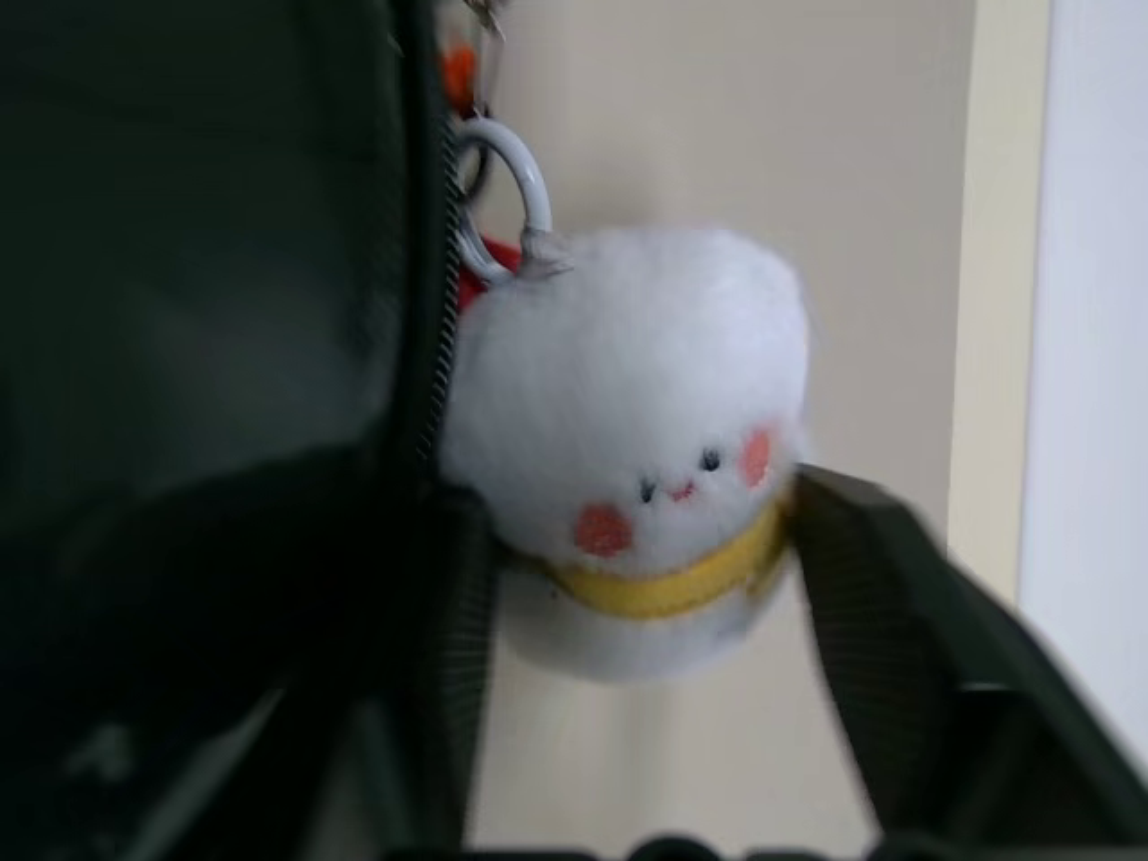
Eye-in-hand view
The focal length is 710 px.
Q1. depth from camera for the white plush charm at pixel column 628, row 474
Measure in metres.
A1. The white plush charm at pixel column 628, row 474 sits about 0.082 metres away.

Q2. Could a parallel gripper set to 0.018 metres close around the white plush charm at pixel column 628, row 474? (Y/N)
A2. N

